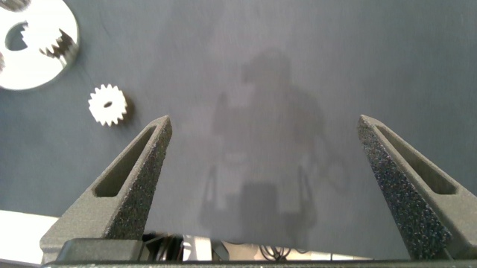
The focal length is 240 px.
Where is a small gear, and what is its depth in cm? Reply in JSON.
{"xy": [108, 104], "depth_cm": 28.0}
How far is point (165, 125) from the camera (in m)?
0.119
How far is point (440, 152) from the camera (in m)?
0.282
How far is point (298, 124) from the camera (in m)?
0.290
